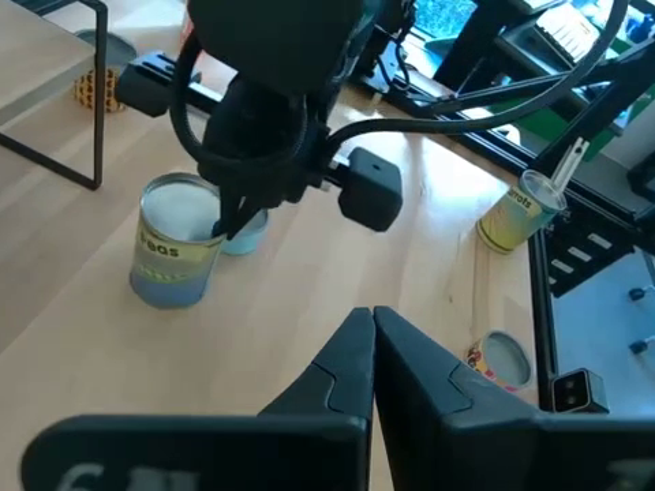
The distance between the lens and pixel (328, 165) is 28 cm.
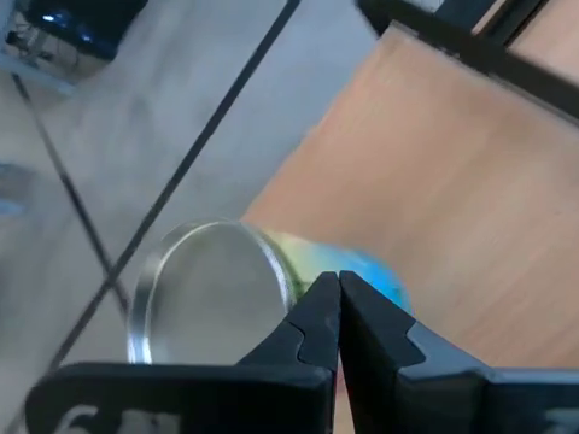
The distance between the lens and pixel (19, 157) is 288 cm.
